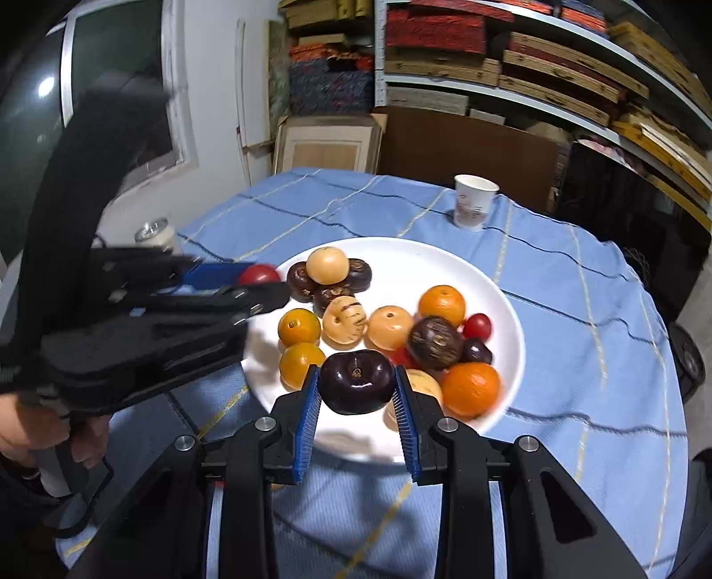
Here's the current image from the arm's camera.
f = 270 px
Give the depth of the dark plum located at x=357, y=386 relative to the camera. -> About 10.3 centimetres.
Is the spot at x=153, y=289 at less than 30 centimetres from the camera? -> Yes.
Is it more than 200 centimetres from the camera to the spot at x=282, y=86? -> No.
the depth at the spot at x=499, y=438? -> About 18.4 centimetres.
How far away does the spot at x=295, y=290 sit from the point where this was shot? -> About 27.8 centimetres.
Can you tell how far the spot at x=211, y=186 is from the camera? -> About 120.6 centimetres.
What's the distance to the spot at x=167, y=342 from the camera position? -> About 6.9 centimetres.
Give the depth of the spot at x=280, y=467 relative to the camera. -> About 6.1 centimetres.
